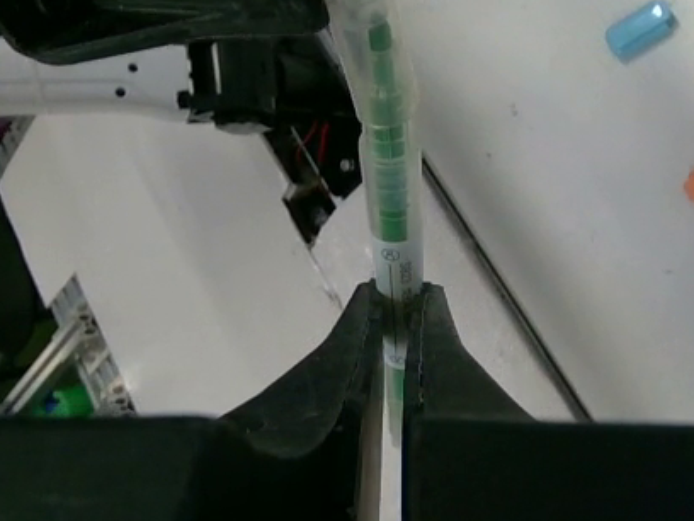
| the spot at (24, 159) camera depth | 97 cm |
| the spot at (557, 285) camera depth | 49 cm |
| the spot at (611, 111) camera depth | 44 cm |
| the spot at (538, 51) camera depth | 47 cm |
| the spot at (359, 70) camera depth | 10 cm |
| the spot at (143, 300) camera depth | 82 cm |
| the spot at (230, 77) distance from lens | 49 cm |
